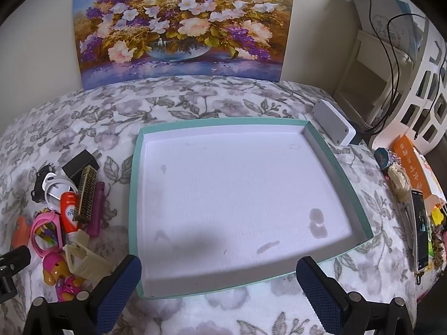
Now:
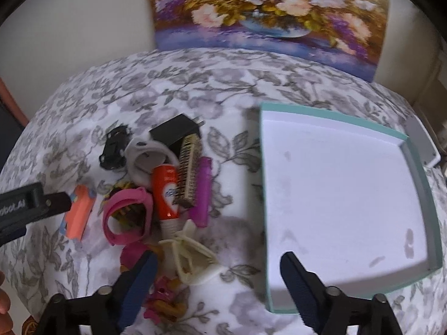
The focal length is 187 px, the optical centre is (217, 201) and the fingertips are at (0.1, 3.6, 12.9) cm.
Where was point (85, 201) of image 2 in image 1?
[24, 228]
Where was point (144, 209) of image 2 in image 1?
[55, 227]
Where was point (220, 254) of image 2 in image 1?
[109, 256]
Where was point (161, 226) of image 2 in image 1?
[68, 238]
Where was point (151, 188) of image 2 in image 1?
[60, 210]
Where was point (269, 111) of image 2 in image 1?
[148, 133]
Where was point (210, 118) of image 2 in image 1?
[109, 149]
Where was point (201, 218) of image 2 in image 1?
[94, 229]
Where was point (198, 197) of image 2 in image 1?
[92, 213]
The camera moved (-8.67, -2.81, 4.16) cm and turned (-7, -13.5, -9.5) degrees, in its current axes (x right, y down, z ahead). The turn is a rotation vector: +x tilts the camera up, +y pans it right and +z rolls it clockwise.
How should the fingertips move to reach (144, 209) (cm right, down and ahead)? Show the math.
In image 1: (55, 227)
Lens distortion: significant, but it mostly cancels in the depth
With the camera's turn undone = (55, 227) rotated by (7, 13.5, 9.5) degrees = (120, 182)
Shift in y = 182 − 209 = -27 px
Pixels from centre = 182 − 201 = -19 px
Depth = (focal length × move down − pixels from centre × move ahead) ÷ shift = (187 × (-2.81) − (-19) × 4.16) ÷ (-27) = (-525.47 − (-79.04)) ÷ (-27) = -446.43 ÷ (-27) = 16.5 cm
Right of the camera ≈ -6.7 cm
Down from the camera ≈ 0.7 cm
Offset = (right, down, depth) − fingertips = (-6.7, 0.7, 16.5) − (0.1, 3.6, 12.9) = (-6.8, -2.9, 3.6) cm
Between the fingers? no
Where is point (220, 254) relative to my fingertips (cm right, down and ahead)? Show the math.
In image 1: (109, 256)
Lens distortion: too large to triangulate
Estimated depth ≈ 17.0 cm
Right of the camera ≈ 0.3 cm
Down from the camera ≈ 5.0 cm
Offset = (right, down, depth) − fingertips = (0.3, 5.0, 17.0) − (0.1, 3.6, 12.9) = (0.2, 1.4, 4.1) cm
Between the fingers? no
